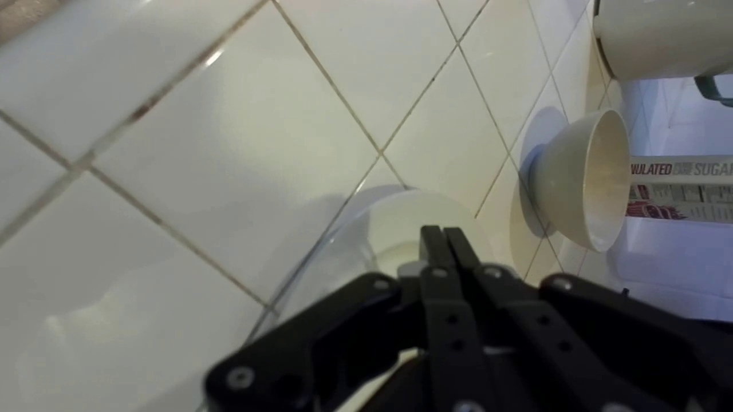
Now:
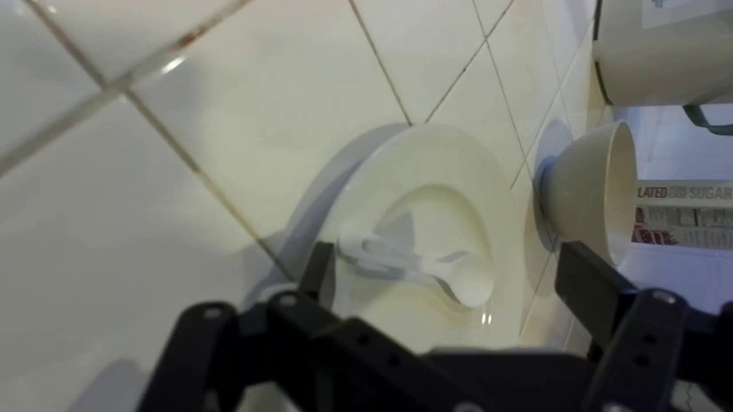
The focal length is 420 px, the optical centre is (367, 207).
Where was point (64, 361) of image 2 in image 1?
[61, 388]
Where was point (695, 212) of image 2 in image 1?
[700, 188]
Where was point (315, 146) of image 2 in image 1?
[274, 181]
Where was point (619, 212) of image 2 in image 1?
[612, 196]
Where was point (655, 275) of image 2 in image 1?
[666, 248]
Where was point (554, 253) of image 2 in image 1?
[547, 238]
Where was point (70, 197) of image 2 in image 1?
[51, 261]
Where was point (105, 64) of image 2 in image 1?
[68, 148]
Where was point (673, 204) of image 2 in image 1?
[676, 181]
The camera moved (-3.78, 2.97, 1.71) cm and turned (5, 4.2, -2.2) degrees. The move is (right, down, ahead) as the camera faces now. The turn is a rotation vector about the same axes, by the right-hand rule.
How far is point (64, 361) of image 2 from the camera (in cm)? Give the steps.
Match in image 1: (61, 388)
Lens distortion: small
Without the rotation = (61, 388) rotated by (-5, -4.2, 2.2) degrees = (-12, 432)
Disparity in x = -12 − 64 = -76 px
Pixels from centre = -12 − 367 = -379 px
Depth = (focal length × move right − pixels from centre × move ahead) / disparity = (420 × (-3.78) − (-379) × 1.71) / (-76) = (-1587.6 − (-648.09)) / (-76) = -939.51 / (-76) = 12.4 cm
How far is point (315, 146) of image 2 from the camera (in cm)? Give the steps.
Match in image 1: (274, 181)
Lens distortion: small
Without the rotation = (274, 181) rotated by (-5, -4.2, 2.2) degrees = (242, 213)
Disparity in x = 242 − 315 = -73 px
Pixels from centre = 242 − 367 = -125 px
Depth = (focal length × move right − pixels from centre × move ahead) / disparity = (420 × (-3.78) − (-125) × 1.71) / (-73) = (-1587.6 − (-213.75)) / (-73) = -1373.85 / (-73) = 18.8 cm
